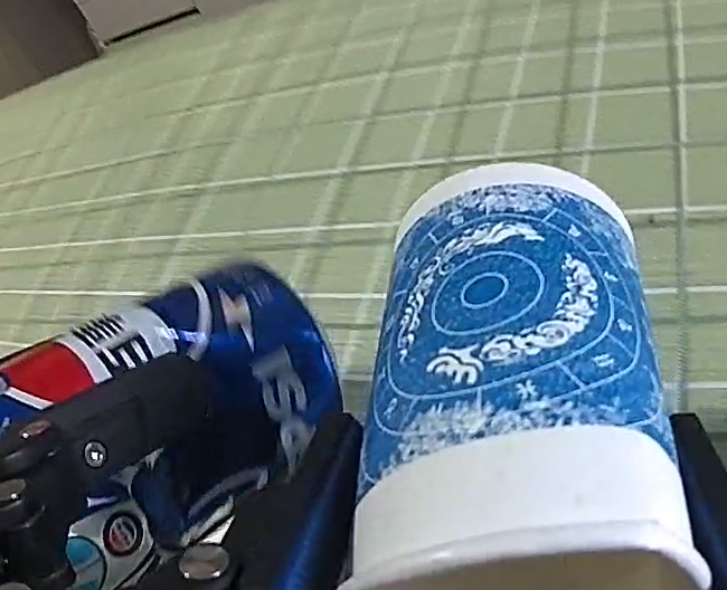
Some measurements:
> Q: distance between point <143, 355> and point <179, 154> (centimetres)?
23.7 centimetres.
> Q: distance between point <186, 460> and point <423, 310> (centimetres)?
8.1 centimetres.
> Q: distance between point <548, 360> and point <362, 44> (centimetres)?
31.0 centimetres.
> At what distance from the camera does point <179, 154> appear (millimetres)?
374 millimetres.
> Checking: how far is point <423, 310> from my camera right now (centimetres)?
10.9 centimetres.
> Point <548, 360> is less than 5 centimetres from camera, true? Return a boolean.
False
